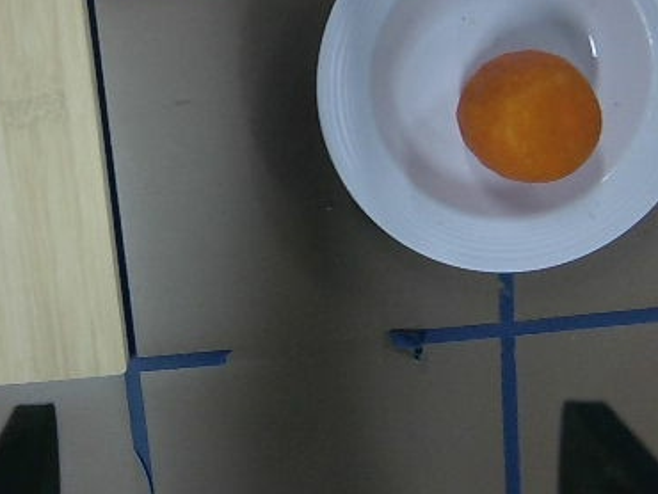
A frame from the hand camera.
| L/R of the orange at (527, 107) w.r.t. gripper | right |
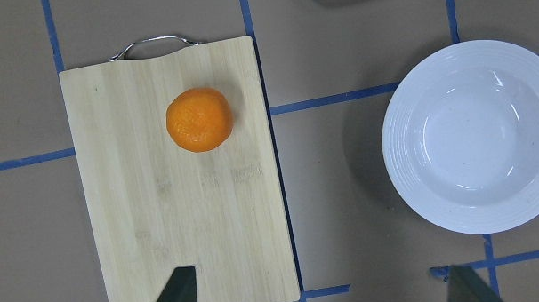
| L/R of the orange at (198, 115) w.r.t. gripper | left |
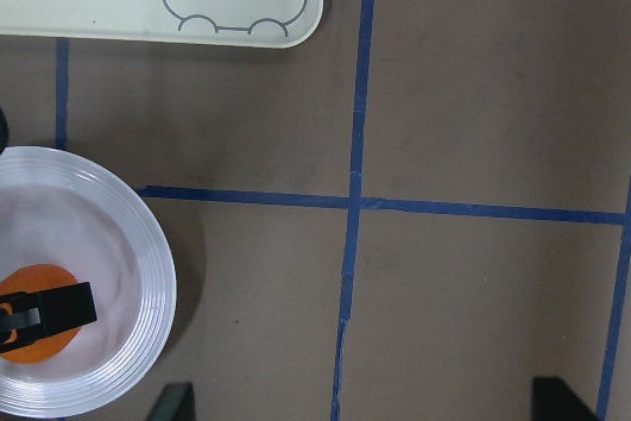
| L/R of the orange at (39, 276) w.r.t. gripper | left |
